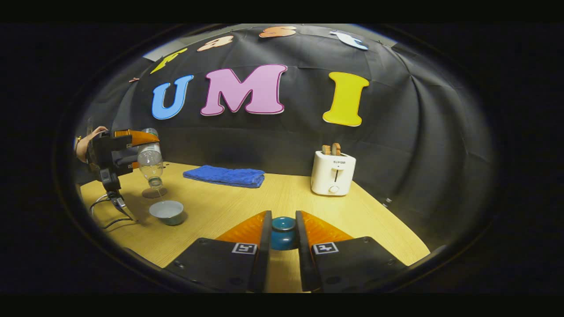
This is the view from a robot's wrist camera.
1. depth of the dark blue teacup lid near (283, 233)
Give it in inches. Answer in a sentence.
The camera is 4.4 inches from the dark blue teacup lid near (283, 233).
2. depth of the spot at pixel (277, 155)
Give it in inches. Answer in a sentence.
The camera is 24.5 inches from the spot at pixel (277, 155).
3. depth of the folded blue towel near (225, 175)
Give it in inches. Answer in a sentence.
The camera is 21.3 inches from the folded blue towel near (225, 175).
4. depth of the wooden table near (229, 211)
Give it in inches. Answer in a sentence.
The camera is 12.5 inches from the wooden table near (229, 211).
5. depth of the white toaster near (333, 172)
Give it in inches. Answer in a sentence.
The camera is 16.0 inches from the white toaster near (333, 172).
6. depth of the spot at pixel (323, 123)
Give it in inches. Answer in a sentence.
The camera is 21.7 inches from the spot at pixel (323, 123).
